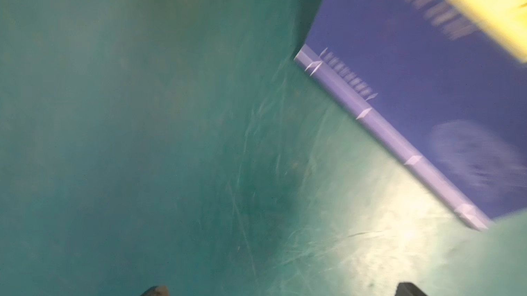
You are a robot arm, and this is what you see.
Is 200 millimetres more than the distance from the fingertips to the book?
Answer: Yes
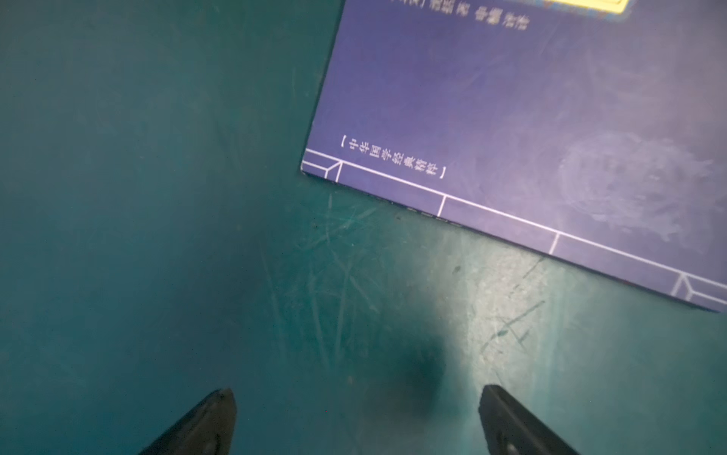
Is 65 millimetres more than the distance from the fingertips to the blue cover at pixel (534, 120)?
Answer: No
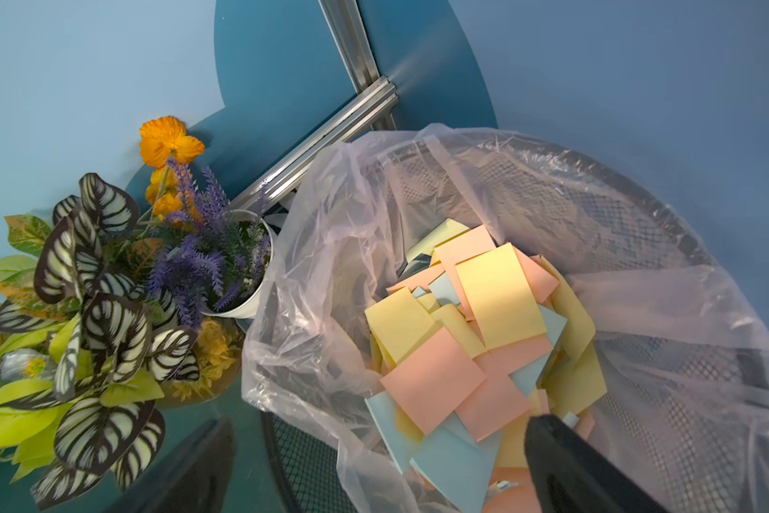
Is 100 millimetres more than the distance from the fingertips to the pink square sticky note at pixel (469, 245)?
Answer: No
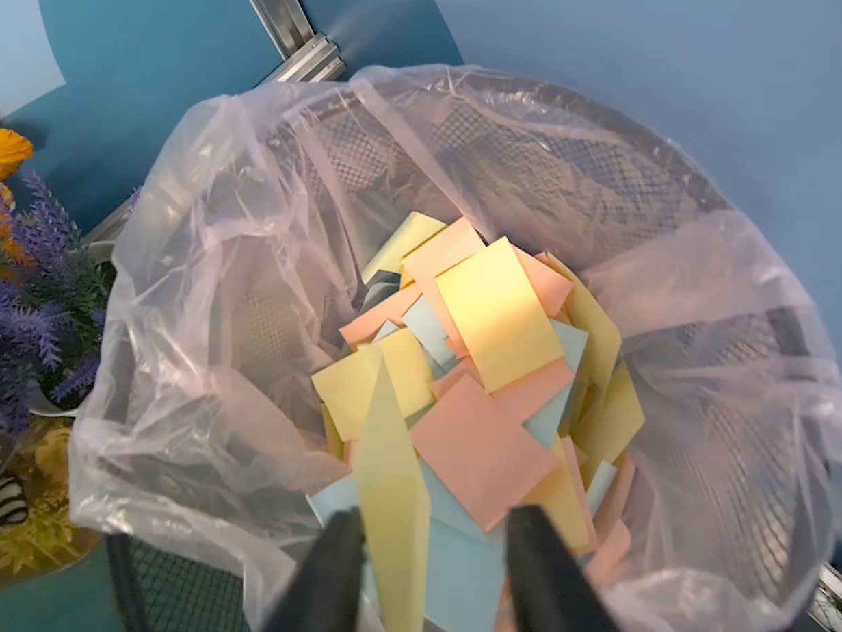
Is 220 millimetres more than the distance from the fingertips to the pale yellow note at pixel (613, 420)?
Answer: Yes
